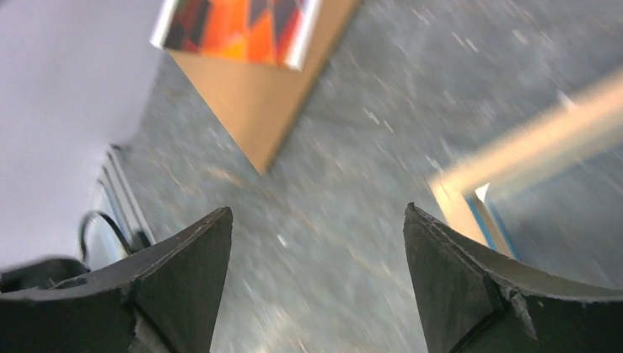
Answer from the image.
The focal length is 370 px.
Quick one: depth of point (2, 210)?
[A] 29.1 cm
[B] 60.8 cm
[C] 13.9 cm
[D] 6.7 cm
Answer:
[B] 60.8 cm
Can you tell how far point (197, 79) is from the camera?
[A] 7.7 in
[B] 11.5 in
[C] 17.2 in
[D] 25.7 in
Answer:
[C] 17.2 in
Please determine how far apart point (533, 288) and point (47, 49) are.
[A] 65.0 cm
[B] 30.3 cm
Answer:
[A] 65.0 cm
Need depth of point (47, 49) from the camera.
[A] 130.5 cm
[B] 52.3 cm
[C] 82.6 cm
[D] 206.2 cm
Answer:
[B] 52.3 cm
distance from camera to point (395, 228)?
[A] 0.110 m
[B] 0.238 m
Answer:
[B] 0.238 m
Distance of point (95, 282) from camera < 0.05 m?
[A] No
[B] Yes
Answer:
[A] No
